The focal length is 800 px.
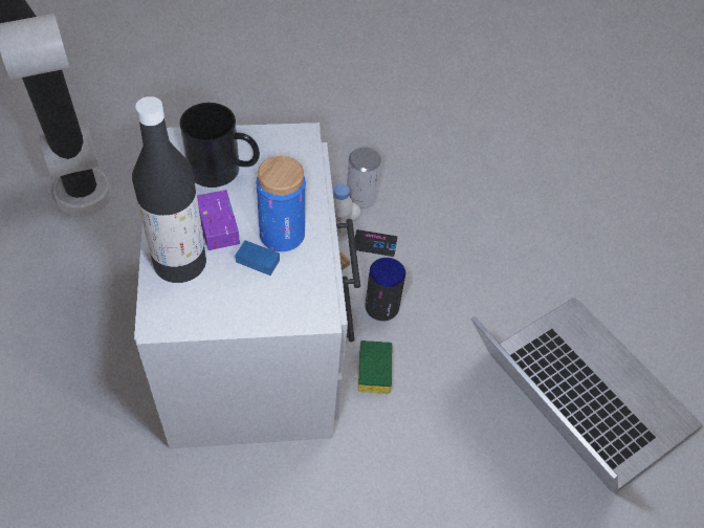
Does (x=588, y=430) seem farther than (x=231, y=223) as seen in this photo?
Yes

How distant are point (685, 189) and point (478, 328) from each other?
0.743 m

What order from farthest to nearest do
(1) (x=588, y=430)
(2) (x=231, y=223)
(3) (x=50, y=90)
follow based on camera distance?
(1) (x=588, y=430), (3) (x=50, y=90), (2) (x=231, y=223)

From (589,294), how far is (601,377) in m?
0.191

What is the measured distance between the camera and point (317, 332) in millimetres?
1098

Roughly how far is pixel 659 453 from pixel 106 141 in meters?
1.280

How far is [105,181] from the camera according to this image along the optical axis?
5.407 feet

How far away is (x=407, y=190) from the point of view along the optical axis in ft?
5.664

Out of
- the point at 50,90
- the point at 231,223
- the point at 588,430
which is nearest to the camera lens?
the point at 231,223

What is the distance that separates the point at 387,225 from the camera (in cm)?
166.5

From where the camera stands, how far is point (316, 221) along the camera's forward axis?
1.214m

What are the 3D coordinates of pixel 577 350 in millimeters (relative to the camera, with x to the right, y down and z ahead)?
(419, 161, 1498)

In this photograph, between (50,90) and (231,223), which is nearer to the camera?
(231,223)

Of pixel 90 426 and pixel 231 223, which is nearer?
pixel 231 223

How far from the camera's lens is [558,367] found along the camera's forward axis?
1.474 m

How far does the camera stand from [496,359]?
148.0 centimetres

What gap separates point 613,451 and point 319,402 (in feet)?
1.715

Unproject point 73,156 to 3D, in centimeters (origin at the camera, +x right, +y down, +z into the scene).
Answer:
(-53.0, -20.5, 152.1)

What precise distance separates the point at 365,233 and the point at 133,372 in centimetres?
53.7

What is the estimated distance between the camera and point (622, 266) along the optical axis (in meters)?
1.636

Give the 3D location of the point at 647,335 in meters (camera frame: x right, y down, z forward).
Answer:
(0.564, 0.137, 1.541)

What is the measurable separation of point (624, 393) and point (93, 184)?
110.2 cm

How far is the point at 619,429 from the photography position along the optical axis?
140.7 centimetres
